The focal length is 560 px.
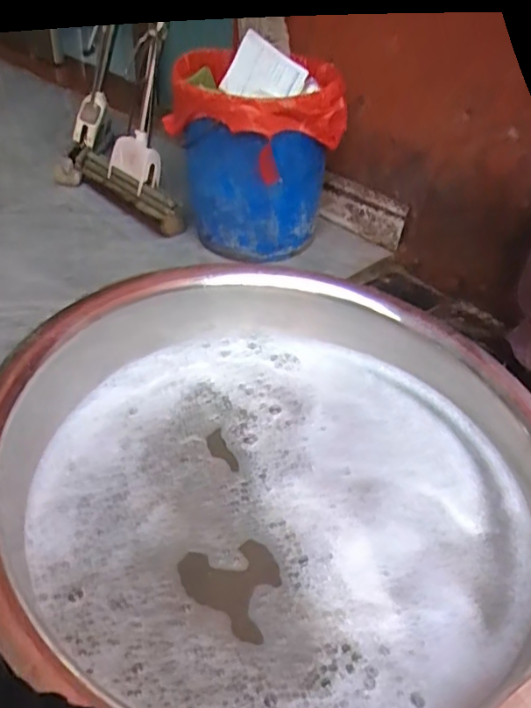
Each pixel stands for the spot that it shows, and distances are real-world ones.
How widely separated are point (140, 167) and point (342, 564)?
94.4cm

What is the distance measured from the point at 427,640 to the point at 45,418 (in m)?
0.45

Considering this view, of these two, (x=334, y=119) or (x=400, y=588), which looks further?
(x=334, y=119)

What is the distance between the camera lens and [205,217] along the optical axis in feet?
3.69

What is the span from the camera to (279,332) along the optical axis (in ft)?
2.74

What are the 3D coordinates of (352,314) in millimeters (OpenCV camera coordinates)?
(125, -57, 794)

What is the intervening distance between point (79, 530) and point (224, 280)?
37.0cm

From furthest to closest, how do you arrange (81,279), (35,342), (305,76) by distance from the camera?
1. (81,279)
2. (305,76)
3. (35,342)

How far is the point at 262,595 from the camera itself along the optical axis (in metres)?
0.51

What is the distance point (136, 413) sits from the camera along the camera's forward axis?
678 millimetres

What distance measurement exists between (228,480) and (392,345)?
0.32 metres

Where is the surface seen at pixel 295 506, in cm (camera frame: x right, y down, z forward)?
(3.2, 16.2, 58.7)

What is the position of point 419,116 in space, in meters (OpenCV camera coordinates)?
(0.288, -0.446, 1.040)

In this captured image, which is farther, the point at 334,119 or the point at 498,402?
the point at 334,119

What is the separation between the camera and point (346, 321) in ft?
2.63

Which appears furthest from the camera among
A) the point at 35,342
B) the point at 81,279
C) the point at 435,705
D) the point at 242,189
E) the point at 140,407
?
the point at 81,279

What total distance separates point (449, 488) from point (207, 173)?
2.329 feet

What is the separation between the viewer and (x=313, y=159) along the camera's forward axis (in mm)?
1025

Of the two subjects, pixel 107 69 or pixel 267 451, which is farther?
pixel 107 69

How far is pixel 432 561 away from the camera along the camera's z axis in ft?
1.80

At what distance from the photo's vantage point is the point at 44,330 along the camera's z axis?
24.42 inches

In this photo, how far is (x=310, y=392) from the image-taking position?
0.72 m

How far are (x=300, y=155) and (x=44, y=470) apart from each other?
2.299 feet
